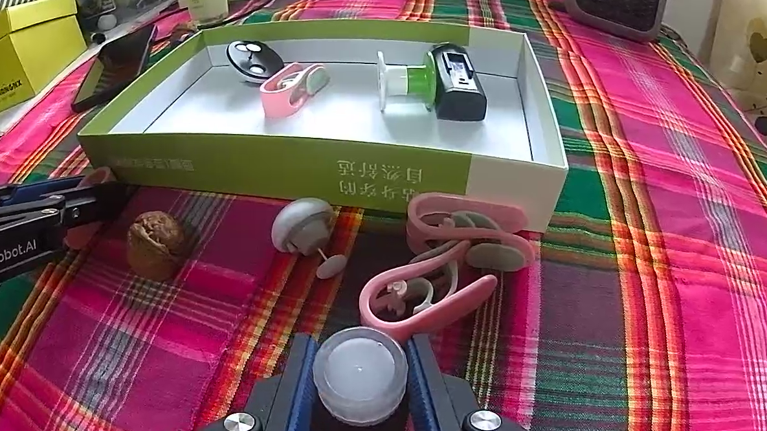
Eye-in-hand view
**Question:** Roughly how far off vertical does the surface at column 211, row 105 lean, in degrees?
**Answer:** 89

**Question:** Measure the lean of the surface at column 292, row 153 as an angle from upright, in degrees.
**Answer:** 1

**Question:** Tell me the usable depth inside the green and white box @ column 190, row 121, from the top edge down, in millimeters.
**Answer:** 35

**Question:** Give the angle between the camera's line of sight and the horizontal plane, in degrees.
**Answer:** 46

